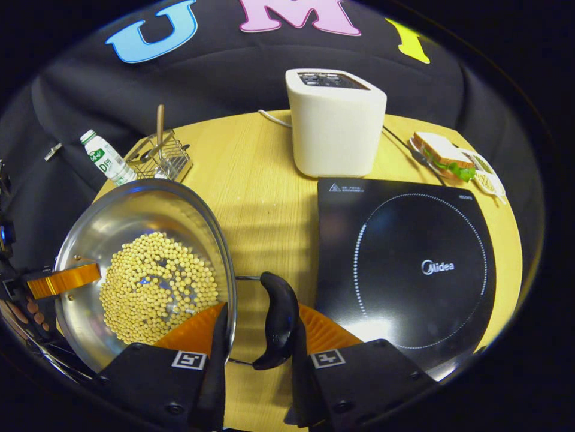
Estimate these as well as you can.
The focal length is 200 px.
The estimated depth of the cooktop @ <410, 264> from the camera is 6.7 inches.
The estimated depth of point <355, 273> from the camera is 6.9 inches.
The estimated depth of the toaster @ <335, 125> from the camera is 8.5 inches.
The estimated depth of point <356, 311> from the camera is 6.0 inches.
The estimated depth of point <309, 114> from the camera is 8.2 inches.
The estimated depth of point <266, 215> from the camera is 11.1 inches.
